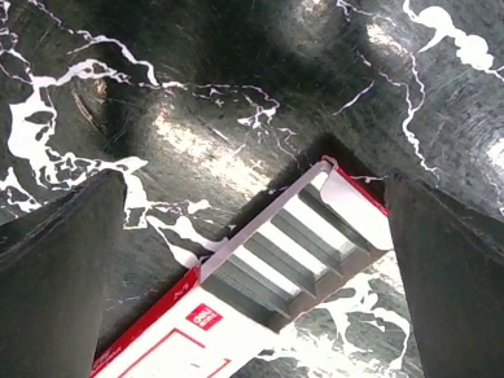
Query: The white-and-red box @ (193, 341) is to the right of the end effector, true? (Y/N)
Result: N
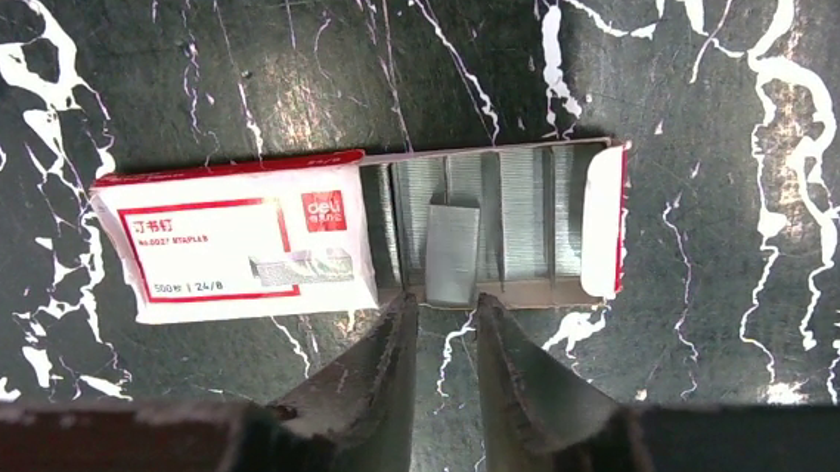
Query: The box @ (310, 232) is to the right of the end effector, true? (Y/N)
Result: N
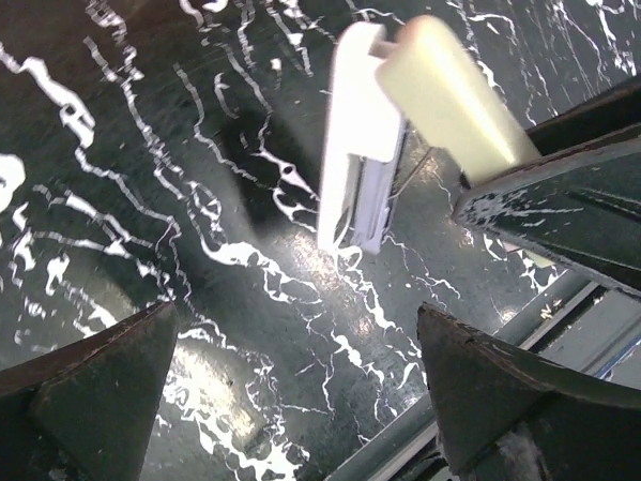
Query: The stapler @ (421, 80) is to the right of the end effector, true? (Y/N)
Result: Y
